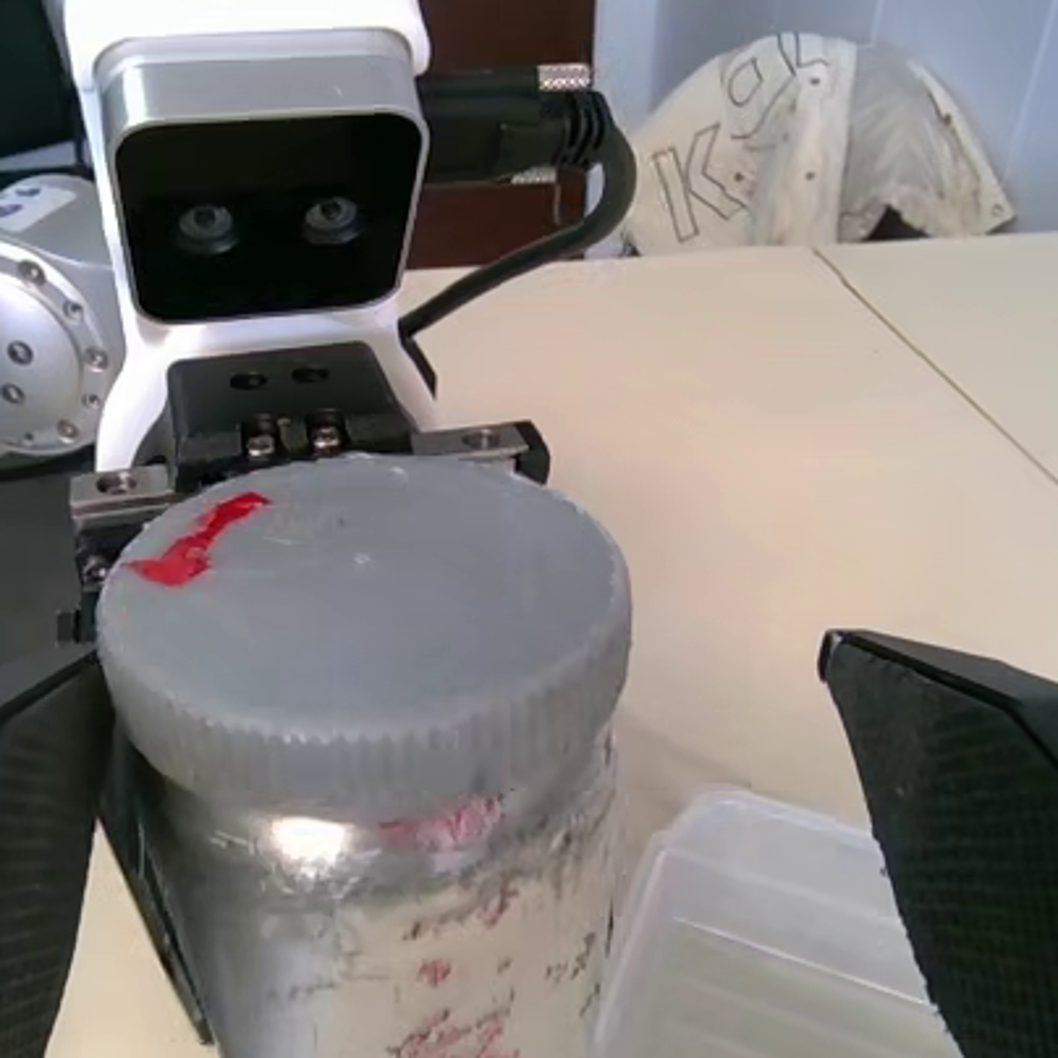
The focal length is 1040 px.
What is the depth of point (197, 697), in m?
0.08
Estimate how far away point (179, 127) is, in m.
0.13
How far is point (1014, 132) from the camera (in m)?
1.04
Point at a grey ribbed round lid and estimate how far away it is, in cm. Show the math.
Position in the image: (360, 635)
Endpoints: (100, 638), (627, 638)
Size in the image = 627 - 100 = 527 px
Real size ≈ 4.4 cm
Distance from the camera = focal length * real size / size in the image = 1040 * 4.4 / 527 = 8.7 cm
